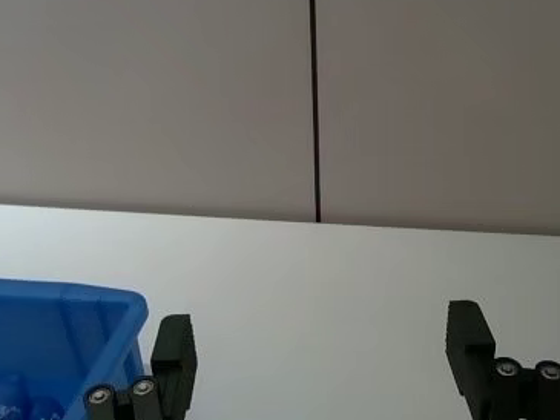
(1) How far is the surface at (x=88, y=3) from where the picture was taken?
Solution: 463 millimetres
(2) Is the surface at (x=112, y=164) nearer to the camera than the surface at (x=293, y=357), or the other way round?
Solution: the surface at (x=293, y=357)
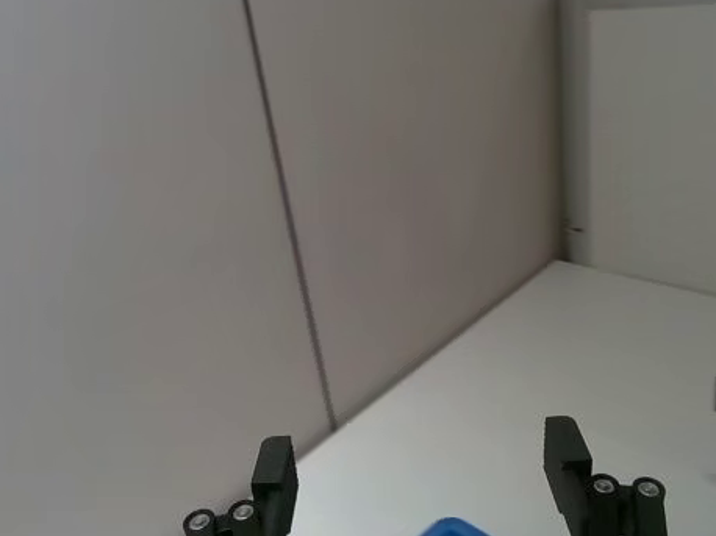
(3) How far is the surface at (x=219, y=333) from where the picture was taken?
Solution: 479 millimetres
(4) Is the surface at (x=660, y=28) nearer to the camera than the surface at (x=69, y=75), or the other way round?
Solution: the surface at (x=69, y=75)
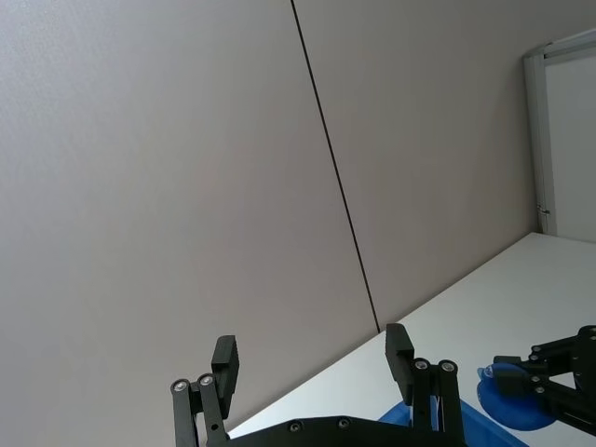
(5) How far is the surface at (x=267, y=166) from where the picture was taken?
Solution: 484 millimetres
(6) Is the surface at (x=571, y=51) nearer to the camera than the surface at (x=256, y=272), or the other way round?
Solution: the surface at (x=256, y=272)
